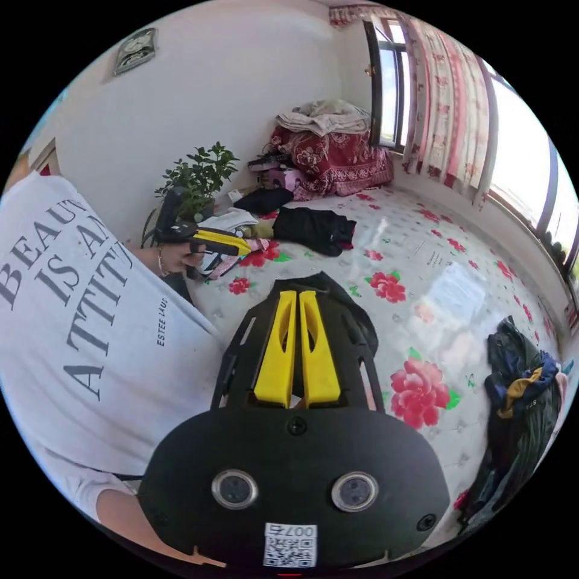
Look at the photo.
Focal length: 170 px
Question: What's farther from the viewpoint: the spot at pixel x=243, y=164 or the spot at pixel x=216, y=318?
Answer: The spot at pixel x=243, y=164, I'd say.

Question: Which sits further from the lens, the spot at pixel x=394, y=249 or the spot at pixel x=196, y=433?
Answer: The spot at pixel x=394, y=249, by depth.

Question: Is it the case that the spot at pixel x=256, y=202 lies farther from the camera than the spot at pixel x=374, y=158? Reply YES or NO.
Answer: NO

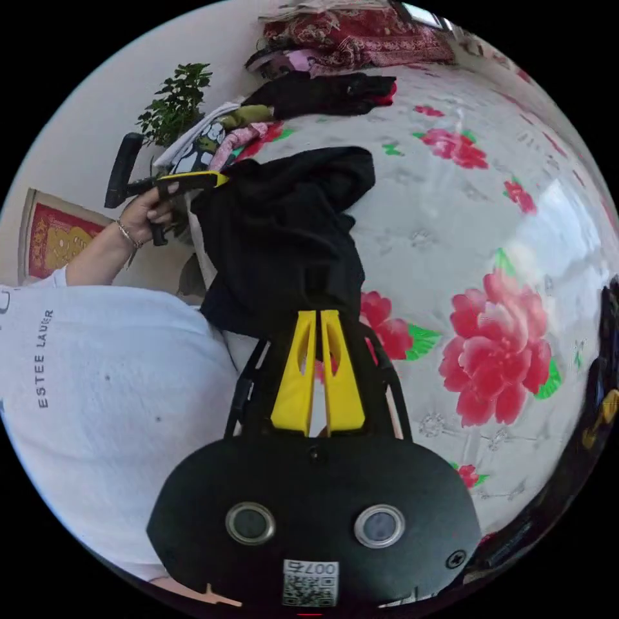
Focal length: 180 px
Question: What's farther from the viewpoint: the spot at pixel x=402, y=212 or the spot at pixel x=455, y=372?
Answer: The spot at pixel x=402, y=212, I'd say.

